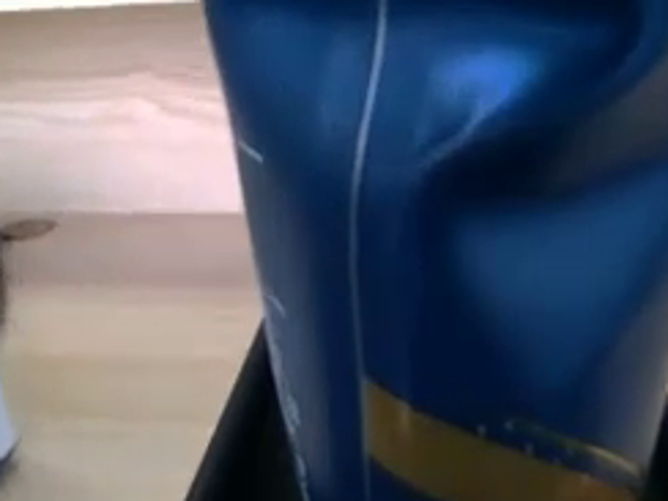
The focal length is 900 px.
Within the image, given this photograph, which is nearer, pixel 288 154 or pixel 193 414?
pixel 288 154

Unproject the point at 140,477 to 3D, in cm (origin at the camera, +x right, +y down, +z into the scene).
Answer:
(-7.8, 9.3, 36.2)

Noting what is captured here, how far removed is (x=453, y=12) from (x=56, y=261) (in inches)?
23.14

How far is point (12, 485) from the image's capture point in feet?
1.193

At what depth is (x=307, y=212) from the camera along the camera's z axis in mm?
53

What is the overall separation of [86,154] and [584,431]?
655 millimetres

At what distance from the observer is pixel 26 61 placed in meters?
0.657

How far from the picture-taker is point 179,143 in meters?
0.654

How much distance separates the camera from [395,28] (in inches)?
1.99

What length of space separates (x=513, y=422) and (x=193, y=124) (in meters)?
0.608

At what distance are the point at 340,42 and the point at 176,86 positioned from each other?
606 mm

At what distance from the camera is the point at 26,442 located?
0.395 meters

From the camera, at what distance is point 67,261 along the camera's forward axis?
60.4cm

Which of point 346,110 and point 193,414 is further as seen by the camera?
point 193,414

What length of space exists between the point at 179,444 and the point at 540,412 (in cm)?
34.3

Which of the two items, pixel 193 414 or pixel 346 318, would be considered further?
pixel 193 414

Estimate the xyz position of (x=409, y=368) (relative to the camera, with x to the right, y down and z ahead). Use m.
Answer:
(0.005, 0.007, 0.055)

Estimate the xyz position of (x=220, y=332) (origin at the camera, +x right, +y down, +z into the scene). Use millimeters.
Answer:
(-61, 45, 483)

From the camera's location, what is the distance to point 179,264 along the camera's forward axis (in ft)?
1.900

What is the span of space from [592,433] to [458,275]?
1.6 cm

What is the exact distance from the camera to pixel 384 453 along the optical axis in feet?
0.192
